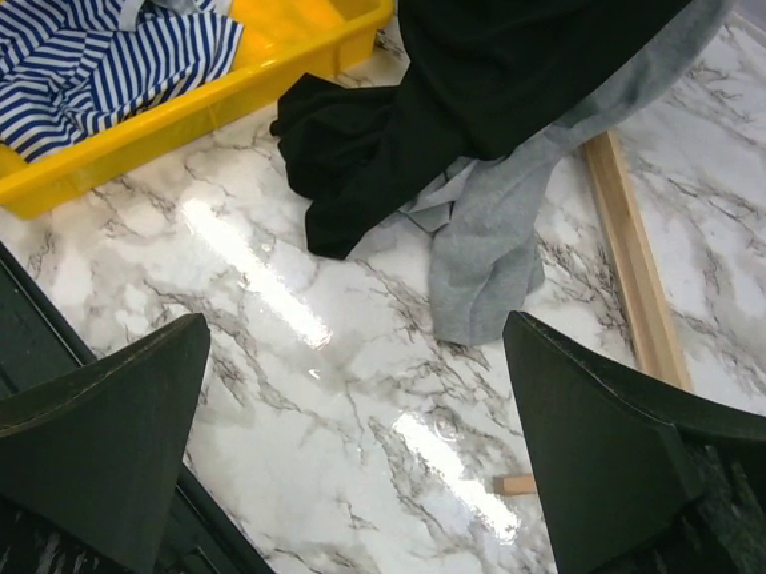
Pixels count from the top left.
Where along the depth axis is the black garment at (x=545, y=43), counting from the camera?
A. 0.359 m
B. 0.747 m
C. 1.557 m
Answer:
A. 0.359 m
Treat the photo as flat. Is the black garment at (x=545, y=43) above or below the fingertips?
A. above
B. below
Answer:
A. above
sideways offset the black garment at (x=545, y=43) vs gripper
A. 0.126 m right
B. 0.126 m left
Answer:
A. 0.126 m right
